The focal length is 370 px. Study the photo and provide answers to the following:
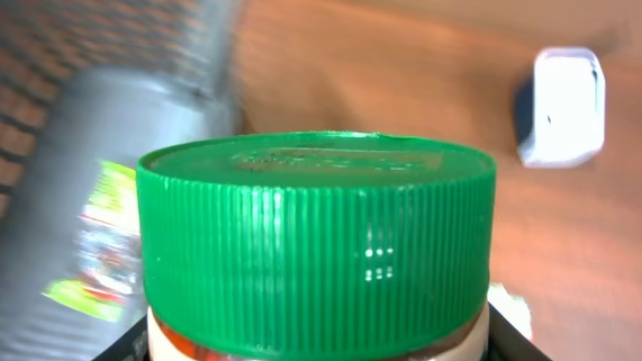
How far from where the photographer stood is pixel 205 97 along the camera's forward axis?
1.612 feet

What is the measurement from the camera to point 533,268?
470 mm

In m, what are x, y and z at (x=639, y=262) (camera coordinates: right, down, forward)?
(0.424, 0.109, 0.479)

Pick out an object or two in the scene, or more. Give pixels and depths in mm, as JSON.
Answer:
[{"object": "green packet", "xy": [96, 240], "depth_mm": 431}, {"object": "ribbed green lid", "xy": [317, 240], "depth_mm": 51}]

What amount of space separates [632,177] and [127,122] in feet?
2.316

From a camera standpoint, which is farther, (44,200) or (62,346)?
(44,200)

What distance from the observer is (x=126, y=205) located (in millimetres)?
443

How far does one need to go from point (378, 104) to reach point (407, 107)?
0.142ft

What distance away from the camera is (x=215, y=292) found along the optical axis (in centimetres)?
5.6

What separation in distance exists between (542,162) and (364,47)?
1.008ft

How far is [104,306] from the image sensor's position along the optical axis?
413 millimetres

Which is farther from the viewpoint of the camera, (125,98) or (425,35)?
(425,35)

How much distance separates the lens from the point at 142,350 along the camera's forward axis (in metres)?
0.062

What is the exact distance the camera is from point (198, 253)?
2.20 inches

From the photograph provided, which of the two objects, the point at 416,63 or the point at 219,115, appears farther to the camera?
the point at 416,63

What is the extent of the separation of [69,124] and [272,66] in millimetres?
277

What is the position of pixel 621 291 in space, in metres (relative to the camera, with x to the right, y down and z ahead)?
(0.389, 0.144, 0.467)

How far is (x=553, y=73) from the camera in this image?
46.8 cm
